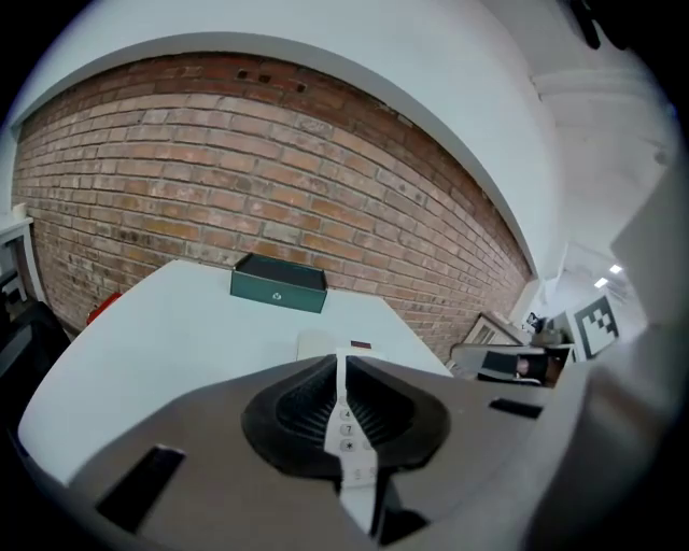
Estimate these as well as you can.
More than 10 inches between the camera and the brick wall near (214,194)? Yes
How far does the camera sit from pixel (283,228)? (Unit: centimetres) 48.2 centimetres.
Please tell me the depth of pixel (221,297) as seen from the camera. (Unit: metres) The camera is 0.343 metres from pixel (221,297).
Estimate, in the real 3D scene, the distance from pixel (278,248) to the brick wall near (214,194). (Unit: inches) I get 10.2 inches.
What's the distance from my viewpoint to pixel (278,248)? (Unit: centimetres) 50.0 centimetres from the camera.
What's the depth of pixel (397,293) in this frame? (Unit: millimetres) I'd say 740 millimetres.
